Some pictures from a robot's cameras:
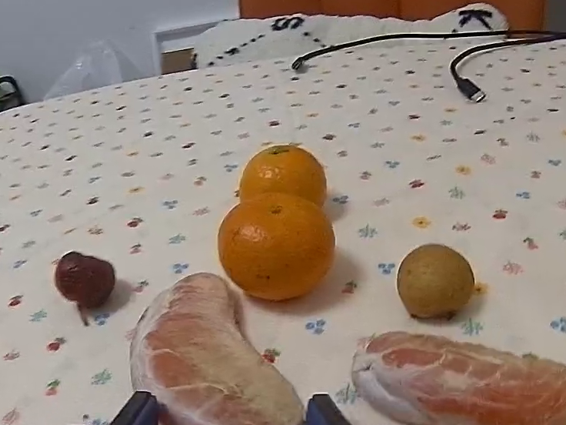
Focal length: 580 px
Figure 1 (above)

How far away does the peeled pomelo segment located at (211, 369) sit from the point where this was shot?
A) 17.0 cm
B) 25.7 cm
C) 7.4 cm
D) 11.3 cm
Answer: A) 17.0 cm
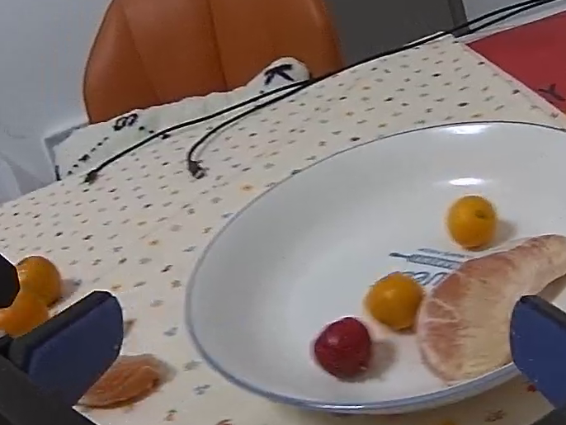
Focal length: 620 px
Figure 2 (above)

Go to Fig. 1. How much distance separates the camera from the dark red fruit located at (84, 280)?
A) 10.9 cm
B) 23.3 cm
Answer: B) 23.3 cm
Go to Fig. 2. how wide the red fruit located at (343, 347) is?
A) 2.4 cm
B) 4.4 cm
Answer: A) 2.4 cm
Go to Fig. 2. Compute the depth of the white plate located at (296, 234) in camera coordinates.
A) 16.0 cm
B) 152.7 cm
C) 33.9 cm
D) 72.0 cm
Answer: C) 33.9 cm
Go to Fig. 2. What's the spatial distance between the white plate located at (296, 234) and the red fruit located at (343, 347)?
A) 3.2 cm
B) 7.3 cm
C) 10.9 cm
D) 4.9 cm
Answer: C) 10.9 cm
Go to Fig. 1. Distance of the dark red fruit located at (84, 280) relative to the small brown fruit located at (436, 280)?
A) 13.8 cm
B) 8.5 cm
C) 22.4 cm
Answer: A) 13.8 cm
